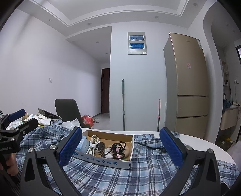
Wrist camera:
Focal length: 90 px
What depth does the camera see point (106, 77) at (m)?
4.31
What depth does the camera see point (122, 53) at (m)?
1.47
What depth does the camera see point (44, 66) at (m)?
1.31
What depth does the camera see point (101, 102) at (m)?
4.42
